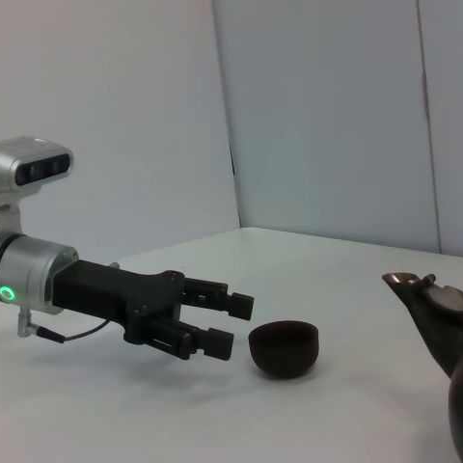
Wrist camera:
> 0.03 meters of clearance, enough for the teacup? (yes/no)
No.
> For this image, determine the depth of the teacup. [m] Answer in a sentence.
Its depth is about 0.424 meters.
